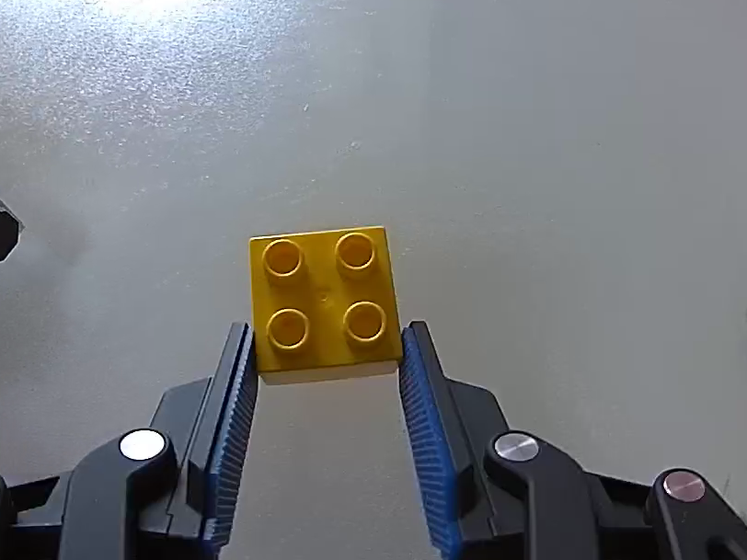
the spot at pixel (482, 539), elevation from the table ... 100 mm.
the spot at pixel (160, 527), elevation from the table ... 102 mm.
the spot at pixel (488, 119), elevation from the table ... 0 mm.
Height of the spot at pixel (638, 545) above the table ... 101 mm.
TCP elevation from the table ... 53 mm.
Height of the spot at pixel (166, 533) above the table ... 103 mm.
